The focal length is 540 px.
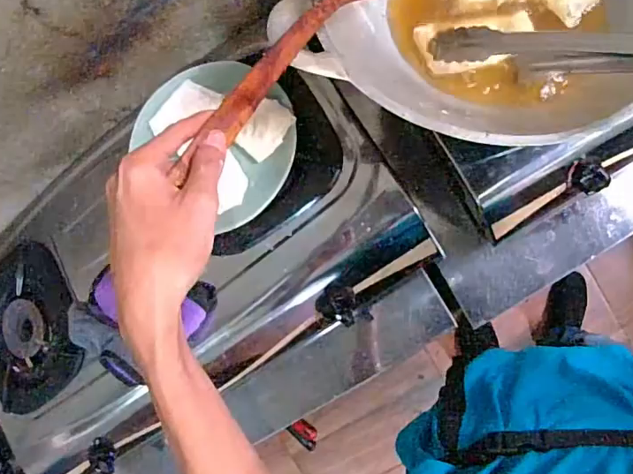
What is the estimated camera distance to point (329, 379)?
69.7cm

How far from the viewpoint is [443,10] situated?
0.560m

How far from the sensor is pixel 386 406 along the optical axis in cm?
140.0

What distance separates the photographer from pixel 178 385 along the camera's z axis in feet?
1.034

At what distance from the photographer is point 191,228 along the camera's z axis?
30.8 centimetres

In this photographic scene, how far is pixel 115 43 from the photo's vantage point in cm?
59.5

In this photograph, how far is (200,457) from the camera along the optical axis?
335mm

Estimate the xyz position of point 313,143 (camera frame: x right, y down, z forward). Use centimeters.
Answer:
(-0.5, -10.8, 62.4)

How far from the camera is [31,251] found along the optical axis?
0.724m

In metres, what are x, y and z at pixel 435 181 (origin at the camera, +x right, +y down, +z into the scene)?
(0.146, -0.070, 0.658)

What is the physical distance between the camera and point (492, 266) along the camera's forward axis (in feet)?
2.230

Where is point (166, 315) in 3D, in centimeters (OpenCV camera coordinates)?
(-8.8, 4.4, 30.3)
